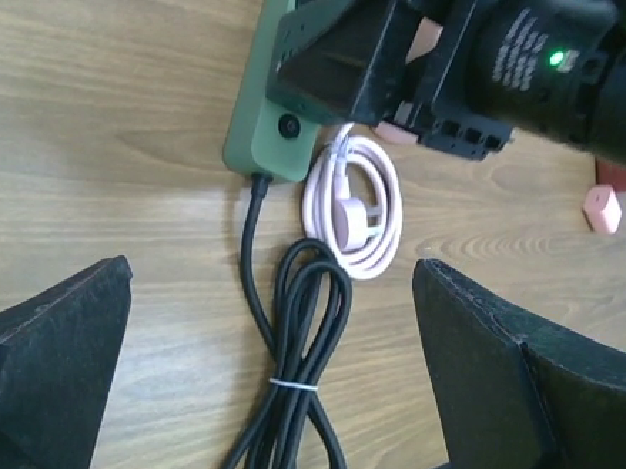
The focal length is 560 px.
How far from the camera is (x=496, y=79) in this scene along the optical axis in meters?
0.22

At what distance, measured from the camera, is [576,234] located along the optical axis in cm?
67.1

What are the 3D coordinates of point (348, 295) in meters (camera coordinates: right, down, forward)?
(0.022, 0.038, 0.356)

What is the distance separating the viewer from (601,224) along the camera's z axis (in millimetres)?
685

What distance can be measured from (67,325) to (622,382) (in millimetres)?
96

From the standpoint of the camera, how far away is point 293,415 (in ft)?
1.10

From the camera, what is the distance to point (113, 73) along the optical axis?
288mm

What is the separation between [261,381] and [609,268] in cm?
56.7

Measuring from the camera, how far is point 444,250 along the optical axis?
48.9 cm

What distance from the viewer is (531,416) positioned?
3.22 inches

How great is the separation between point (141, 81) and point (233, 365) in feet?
0.57

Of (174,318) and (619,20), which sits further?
(174,318)

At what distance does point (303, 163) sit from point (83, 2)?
0.490ft

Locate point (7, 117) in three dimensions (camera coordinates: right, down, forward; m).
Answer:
(-0.144, -0.055, 0.254)

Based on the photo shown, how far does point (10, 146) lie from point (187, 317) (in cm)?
13.1

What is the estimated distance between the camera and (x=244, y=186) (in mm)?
346

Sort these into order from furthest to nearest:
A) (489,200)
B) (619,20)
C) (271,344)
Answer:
(489,200) > (271,344) > (619,20)

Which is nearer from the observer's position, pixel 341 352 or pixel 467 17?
pixel 467 17

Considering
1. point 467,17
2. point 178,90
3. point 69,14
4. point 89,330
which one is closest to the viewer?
point 89,330

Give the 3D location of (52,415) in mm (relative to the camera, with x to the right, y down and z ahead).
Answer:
(-49, 34, 104)

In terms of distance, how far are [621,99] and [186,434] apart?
27.3cm

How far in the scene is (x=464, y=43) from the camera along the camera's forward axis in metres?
0.22

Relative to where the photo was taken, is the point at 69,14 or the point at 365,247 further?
the point at 365,247
